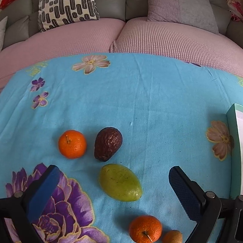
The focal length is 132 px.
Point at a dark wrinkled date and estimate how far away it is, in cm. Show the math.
Location: (108, 144)
Opposite edges: (100, 161), (114, 127)
Size in the image = √((114 − 100)² + (161 − 127)²) = 37 px
Actual size ≈ 4.5 cm
Depth = focal length × actual size / size in the image = 132 × 4.5 / 37 = 16.1 cm
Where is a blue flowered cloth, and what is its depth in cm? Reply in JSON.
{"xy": [153, 96], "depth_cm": 21.1}
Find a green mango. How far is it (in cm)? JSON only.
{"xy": [120, 182], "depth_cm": 12.4}
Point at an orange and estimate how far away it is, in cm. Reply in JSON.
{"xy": [72, 144], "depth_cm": 15.8}
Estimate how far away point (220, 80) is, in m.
0.222
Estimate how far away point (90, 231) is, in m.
0.119
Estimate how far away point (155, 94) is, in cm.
21.3
